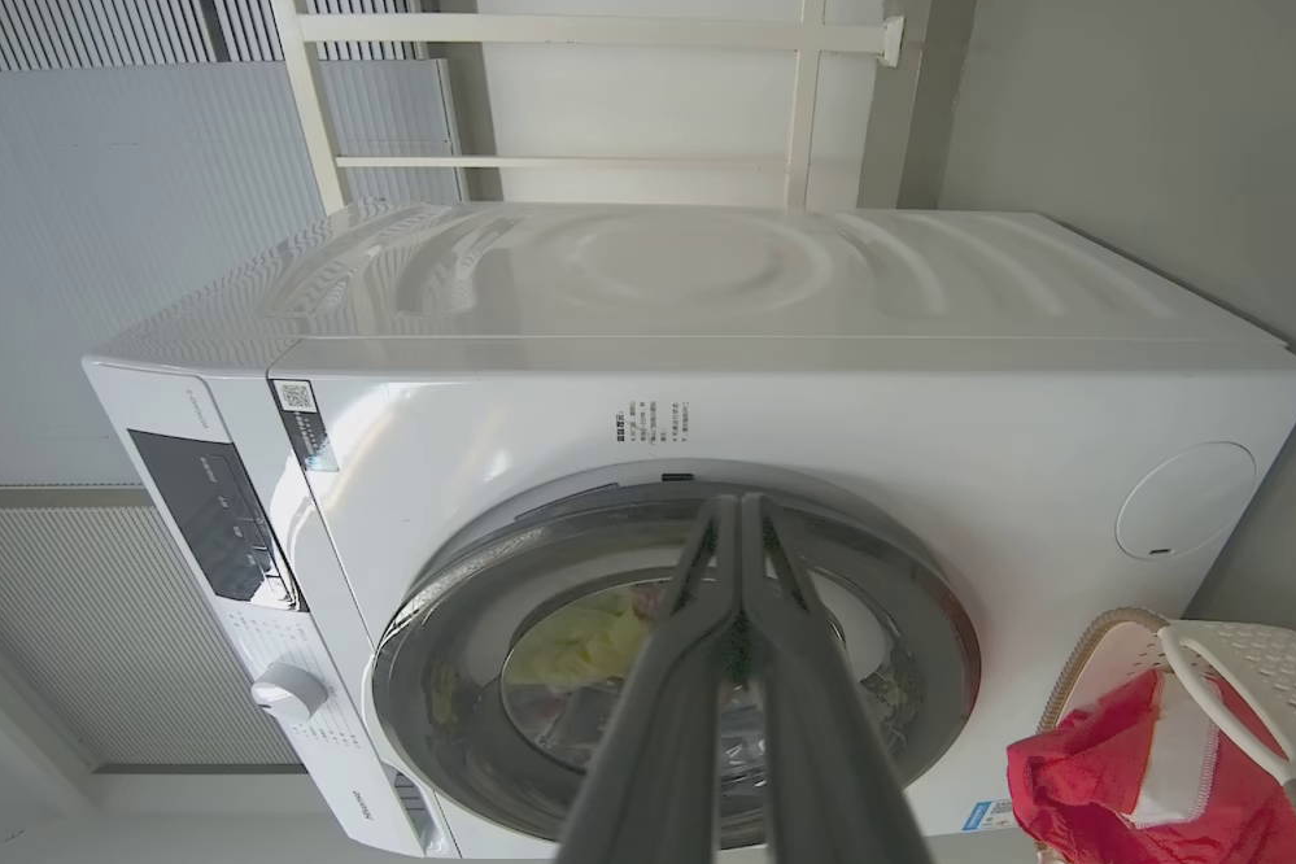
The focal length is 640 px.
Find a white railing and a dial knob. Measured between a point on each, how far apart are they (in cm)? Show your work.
White railing: at (804, 38), depth ~ 97.5 cm
Dial knob: at (286, 689), depth ~ 47.0 cm
Difference across the image ~ 90.7 cm
Depth difference = 97.5 - 47.0 = 50.5 cm
Straight-line distance = sqrt(difference across the image**2 + depth difference**2) = sqrt(90.7**2 + 50.5**2) = 103.8 cm
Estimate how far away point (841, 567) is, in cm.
39.9
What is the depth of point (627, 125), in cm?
105.5
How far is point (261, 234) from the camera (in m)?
1.106
